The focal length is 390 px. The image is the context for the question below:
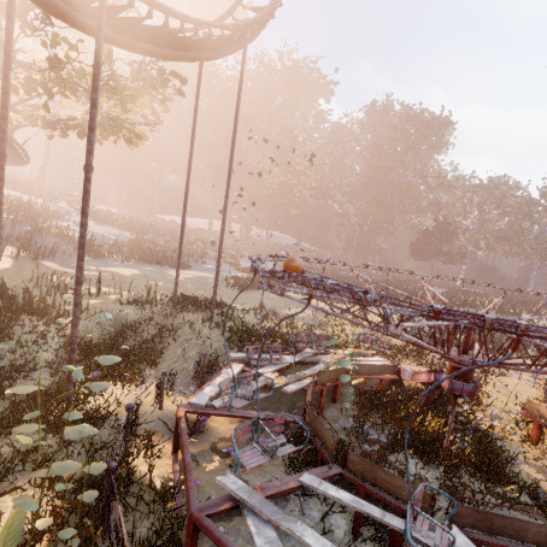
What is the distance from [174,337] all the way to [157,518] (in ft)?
27.7

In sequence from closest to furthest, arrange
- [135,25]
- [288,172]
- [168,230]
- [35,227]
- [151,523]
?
[151,523]
[135,25]
[35,227]
[168,230]
[288,172]

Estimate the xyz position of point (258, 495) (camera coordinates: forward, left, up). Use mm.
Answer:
(5387, 196, -3127)

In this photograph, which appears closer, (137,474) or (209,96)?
(137,474)

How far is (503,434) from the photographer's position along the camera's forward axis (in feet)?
32.0

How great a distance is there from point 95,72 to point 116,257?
25.0 metres

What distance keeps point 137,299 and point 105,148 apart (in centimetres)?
5227

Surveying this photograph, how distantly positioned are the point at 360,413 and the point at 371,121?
77570mm

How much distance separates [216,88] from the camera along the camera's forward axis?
64.8 meters

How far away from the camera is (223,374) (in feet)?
34.0

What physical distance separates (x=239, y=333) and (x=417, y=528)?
36.4 ft

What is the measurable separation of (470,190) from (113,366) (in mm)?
62893

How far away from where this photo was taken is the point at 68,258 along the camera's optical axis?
2648cm

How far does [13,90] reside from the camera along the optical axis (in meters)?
18.2

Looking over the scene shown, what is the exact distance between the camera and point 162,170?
68.8 m

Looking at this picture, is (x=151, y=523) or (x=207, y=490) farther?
(x=207, y=490)

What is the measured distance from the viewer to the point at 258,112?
66.6 meters

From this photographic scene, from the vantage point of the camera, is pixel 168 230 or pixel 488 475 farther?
pixel 168 230

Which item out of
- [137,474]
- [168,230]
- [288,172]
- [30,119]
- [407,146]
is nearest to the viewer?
[137,474]

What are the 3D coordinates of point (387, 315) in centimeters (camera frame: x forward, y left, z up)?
(423, -129, -47)

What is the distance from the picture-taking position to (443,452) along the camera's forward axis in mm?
8431

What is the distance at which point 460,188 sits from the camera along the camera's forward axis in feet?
203

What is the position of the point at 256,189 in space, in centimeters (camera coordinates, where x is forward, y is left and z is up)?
(6287, 261, 1348)
